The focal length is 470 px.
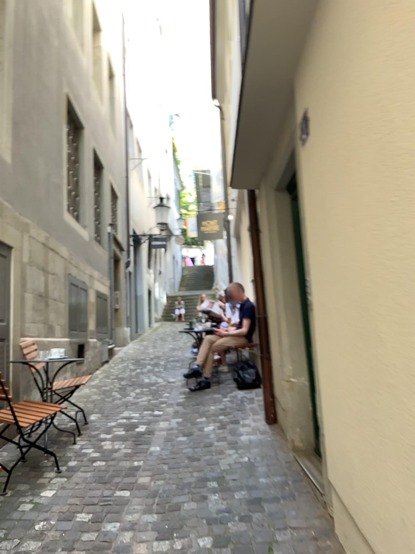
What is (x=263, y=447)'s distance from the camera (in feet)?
12.0

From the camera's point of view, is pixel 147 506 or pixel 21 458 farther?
pixel 21 458

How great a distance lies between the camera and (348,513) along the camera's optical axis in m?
2.05

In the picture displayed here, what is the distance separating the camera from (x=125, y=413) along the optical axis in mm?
4926

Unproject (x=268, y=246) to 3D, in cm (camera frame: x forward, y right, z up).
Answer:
(402, 51, 25)

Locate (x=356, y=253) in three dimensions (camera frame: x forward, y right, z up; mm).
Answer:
(1716, 546, 82)

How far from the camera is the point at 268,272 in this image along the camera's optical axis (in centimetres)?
401

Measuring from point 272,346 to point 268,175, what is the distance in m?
1.49

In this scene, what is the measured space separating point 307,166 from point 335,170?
1.87ft

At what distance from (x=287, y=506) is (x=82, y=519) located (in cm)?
118

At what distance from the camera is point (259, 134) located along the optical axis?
10.9ft

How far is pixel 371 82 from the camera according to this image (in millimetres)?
1477

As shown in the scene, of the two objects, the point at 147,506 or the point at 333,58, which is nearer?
the point at 333,58

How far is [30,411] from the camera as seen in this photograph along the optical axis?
3.28 m

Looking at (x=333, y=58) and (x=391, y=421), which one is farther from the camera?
(x=333, y=58)

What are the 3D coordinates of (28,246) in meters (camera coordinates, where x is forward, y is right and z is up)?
(4.75, -1.84, 0.29)

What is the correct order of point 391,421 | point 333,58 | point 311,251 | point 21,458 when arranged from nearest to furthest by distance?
point 391,421 → point 333,58 → point 311,251 → point 21,458

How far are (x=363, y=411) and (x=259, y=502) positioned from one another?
4.39 feet

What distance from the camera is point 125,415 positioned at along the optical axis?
4840 millimetres

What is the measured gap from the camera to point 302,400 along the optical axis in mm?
3441

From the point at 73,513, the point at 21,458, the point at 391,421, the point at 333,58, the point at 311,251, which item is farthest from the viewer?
the point at 21,458

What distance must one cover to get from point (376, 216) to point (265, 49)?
134 centimetres

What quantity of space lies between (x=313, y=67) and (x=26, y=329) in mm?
3690
